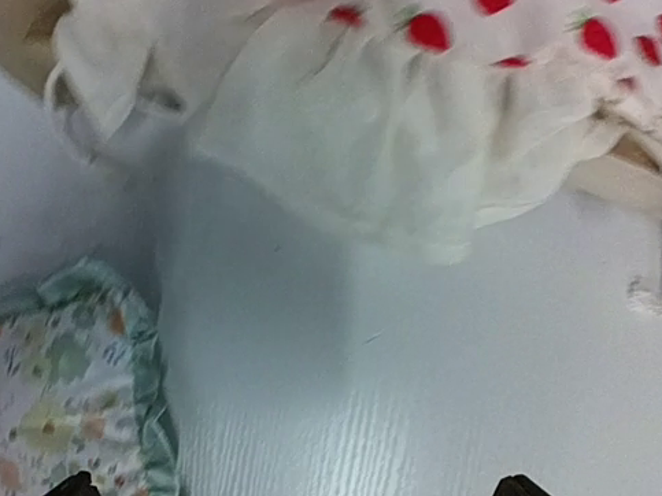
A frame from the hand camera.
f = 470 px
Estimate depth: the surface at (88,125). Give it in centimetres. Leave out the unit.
26.3
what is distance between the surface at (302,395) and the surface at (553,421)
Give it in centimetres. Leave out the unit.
16.4
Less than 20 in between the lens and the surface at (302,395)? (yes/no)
yes
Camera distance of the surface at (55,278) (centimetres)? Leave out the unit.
21.0
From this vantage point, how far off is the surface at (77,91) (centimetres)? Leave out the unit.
19.3
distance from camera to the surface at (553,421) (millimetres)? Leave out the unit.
265
